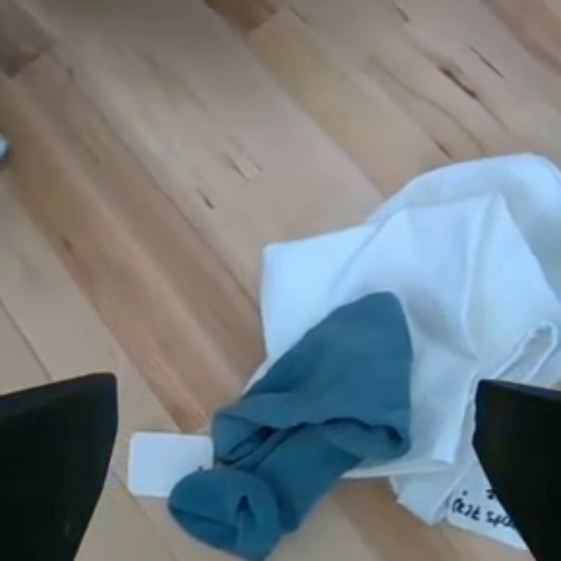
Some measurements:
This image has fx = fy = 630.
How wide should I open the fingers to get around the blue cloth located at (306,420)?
roughly 2.5 inches

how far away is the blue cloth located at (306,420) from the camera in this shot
roughly 11.0 inches

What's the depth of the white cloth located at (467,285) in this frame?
roughly 11.8 inches

